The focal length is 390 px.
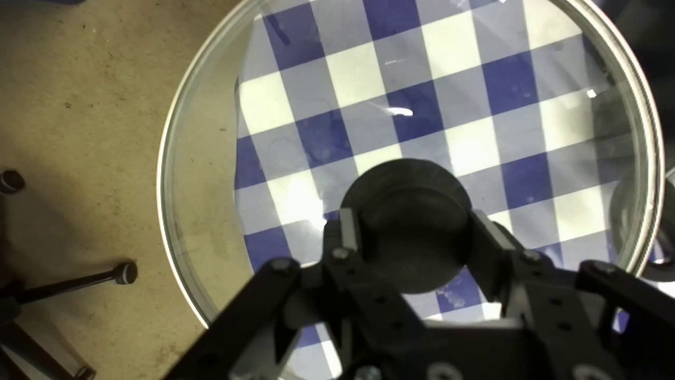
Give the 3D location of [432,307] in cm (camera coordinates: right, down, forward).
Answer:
(9.2, 11.4, 38.1)

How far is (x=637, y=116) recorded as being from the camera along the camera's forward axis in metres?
0.184

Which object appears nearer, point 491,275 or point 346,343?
point 346,343

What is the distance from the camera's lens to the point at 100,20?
1076 millimetres

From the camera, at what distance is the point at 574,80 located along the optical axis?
32.3cm

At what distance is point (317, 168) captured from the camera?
350 mm

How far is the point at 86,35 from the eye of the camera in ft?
3.562

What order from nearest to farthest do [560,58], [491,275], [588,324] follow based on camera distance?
[588,324] < [491,275] < [560,58]

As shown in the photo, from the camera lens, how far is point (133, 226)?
123.2 centimetres

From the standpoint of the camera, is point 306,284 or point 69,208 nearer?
point 306,284

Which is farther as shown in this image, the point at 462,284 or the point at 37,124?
the point at 37,124

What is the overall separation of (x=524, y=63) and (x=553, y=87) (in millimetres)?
33

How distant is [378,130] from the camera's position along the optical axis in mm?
338

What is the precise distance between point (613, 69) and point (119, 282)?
1353 millimetres

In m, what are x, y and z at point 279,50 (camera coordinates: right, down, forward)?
(-0.050, -0.118, 0.326)

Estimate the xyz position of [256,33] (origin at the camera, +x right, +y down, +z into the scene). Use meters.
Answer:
(-0.069, -0.132, 0.324)

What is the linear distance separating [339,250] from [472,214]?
65mm

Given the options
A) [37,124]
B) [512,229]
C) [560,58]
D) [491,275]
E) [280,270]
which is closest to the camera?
[280,270]

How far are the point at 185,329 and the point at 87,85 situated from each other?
82.9 cm

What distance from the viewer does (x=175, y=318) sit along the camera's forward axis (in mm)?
1312

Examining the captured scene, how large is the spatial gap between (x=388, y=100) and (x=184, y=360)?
28.4 centimetres

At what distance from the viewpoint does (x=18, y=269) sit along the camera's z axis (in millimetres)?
1271

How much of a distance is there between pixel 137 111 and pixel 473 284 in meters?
1.101
